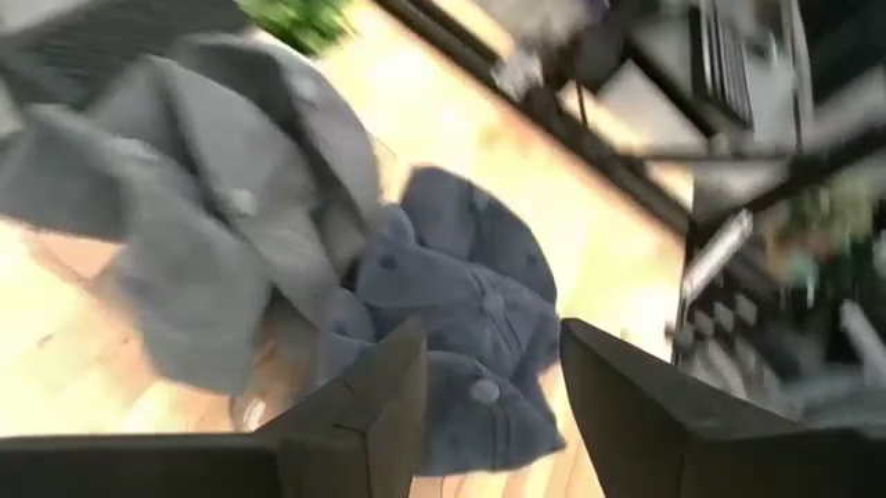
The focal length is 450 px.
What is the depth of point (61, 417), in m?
0.33
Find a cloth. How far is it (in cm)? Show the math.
Pixel: (211, 168)
Opposite edges: (109, 90), (329, 311)
Size in the image = √((329 - 109)² + (311 - 90)²) = 312 px
Physical size ≈ 18.1 cm
Depth = focal length × physical size / size in the image = 450 × 18.1 / 312 = 26.1 cm
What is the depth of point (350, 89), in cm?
59.0
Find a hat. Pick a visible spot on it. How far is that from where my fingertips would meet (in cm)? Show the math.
Where the fingertips would meet: at (488, 331), depth ≈ 11.0 cm
Hat: at (465, 223), depth ≈ 36.7 cm
Ahead = object depth - fingertip depth = 36.7 - 11.0 = 25.7 cm
Right of the fingertips ≈ 0.6 cm
Down from the fingertips ≈ -4.4 cm
Straight-line distance = √(ahead² + right² + down²) = √(25.7² + 0.6² + (-4.4)²) = 26.1 cm
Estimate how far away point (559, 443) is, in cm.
27.7
